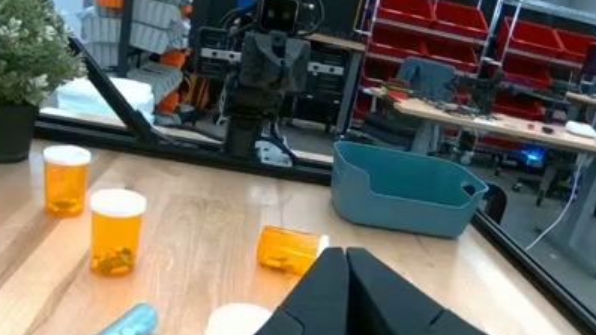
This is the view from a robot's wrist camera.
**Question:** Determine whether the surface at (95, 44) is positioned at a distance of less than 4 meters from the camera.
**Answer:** yes

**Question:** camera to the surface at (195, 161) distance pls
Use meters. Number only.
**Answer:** 0.737

